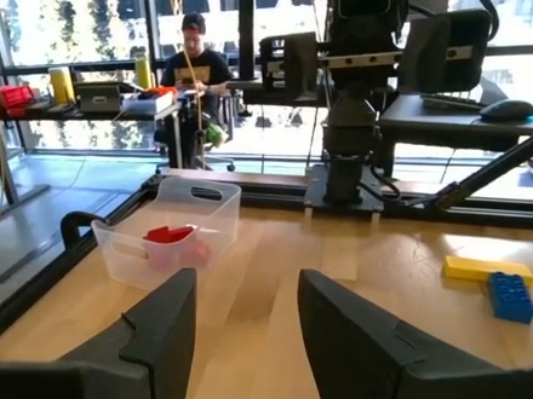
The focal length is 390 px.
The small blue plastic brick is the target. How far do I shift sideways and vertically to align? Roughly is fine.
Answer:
317 mm right / 173 mm down
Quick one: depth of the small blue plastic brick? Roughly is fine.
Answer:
419 mm
